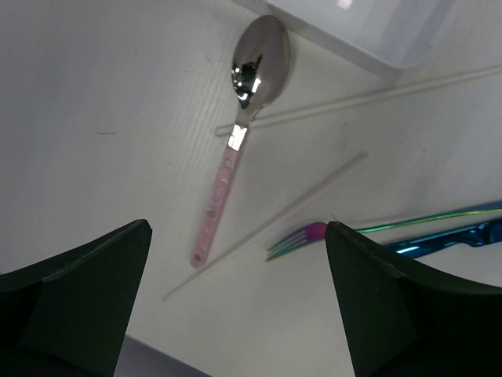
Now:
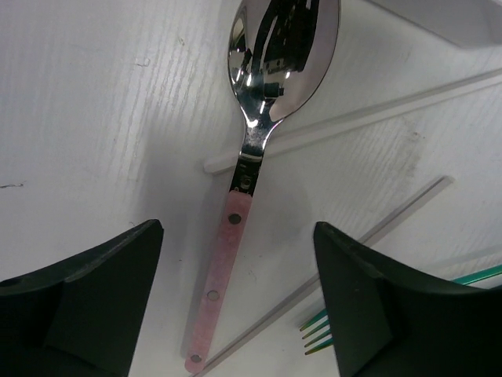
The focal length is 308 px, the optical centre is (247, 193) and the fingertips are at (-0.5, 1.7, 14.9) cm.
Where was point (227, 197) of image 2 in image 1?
[225, 150]
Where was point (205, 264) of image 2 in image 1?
[209, 193]
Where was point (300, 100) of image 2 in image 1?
[270, 96]
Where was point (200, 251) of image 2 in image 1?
[207, 184]
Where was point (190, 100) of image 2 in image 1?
[211, 92]
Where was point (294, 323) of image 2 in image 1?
[264, 245]
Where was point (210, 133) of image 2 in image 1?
[220, 112]
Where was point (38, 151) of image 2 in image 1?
[125, 115]
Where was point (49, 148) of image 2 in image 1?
[130, 113]
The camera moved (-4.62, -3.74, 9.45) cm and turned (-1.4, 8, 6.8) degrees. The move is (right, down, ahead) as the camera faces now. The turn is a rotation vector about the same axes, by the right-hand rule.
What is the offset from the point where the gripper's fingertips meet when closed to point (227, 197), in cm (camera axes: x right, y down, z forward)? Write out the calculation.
Same point in image 1: (225, 150)
Lens distortion: small
With the camera's turn undone = (225, 150) rotated by (1.4, -8, -6.8) degrees = (175, 147)
Disparity in x = 175 - 227 = -52 px
Pixels from centre = 175 - 247 = -72 px
Depth = (focal length · move right - pixels from centre · move ahead) / disparity = (308 · (-4.62) - (-72) · 9.45) / (-52) = (-1422.96 - (-680.4)) / (-52) = -742.56 / (-52) = 14.3 cm
Right of the camera = (x - centre x) · depth / focal length = (227 - 247) · 14.3 / 308 = -0.9 cm
Down from the camera = (y - centre y) · depth / focal length = (197 - 193) · 14.3 / 308 = 0.2 cm
Offset = (right, down, depth) - fingertips = (-0.9, 0.2, 14.3) - (-0.5, 1.7, 14.9) = (-0.4, -1.5, -0.6) cm
Between the fingers? maybe
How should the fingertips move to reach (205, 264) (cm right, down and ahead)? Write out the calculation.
Same point in image 1: (209, 193)
Lens distortion: small
With the camera's turn undone = (209, 193) rotated by (1.4, -8, -6.8) degrees = (164, 193)
Disparity in y = 193 - 264 = -71 px
Pixels from centre = 193 - 193 = 0 px
Depth = (focal length · move down - pixels from centre · move ahead) / disparity = (308 · (-3.74) - 0 · 9.45) / (-71) = (-1151.92 - 0) / (-71) = -1151.92 / (-71) = 16.2 cm
Right of the camera = (x - centre x) · depth / focal length = (205 - 247) · 16.2 / 308 = -2.2 cm
Down from the camera = (y - centre y) · depth / focal length = (264 - 193) · 16.2 / 308 = 3.7 cm
Offset = (right, down, depth) - fingertips = (-2.2, 3.7, 16.2) - (-0.5, 1.7, 14.9) = (-1.7, 2.0, 1.3) cm
Between the fingers? no
